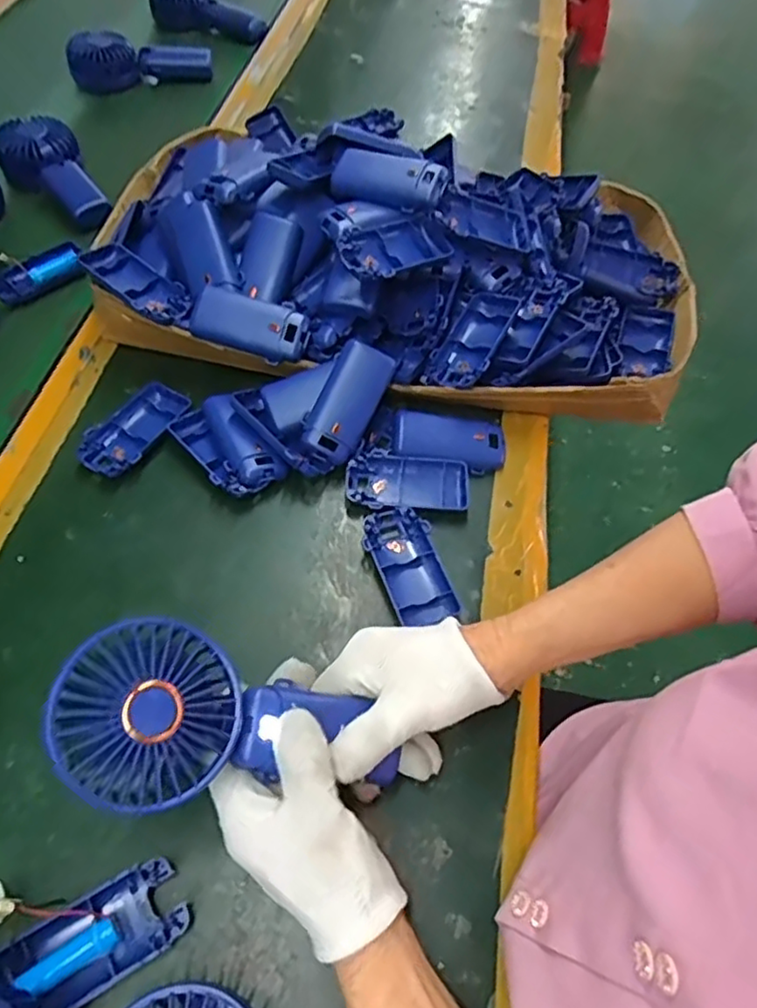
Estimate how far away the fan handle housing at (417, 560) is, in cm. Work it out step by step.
Edge pixels: (385, 510), (430, 625)
Physical size ≈ 9.1 cm
Size in pixels = sqrt((430 - 385)^2 + (625 - 510)^2) = 123 px
Focal length ≈ 650 px
Distance from the camera = focal length * physical size / size in pixels = 650 * 9.1 / 123 = 48.1 cm
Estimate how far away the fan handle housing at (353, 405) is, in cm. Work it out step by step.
Edge pixels: (375, 349), (318, 460)
Physical size ≈ 9.9 cm
Size in pixels = sqrt((375 - 318)^2 + (460 - 349)^2) = 125 px
Distance from the camera = focal length * physical size / size in pixels = 650 * 9.9 / 125 = 51.5 cm
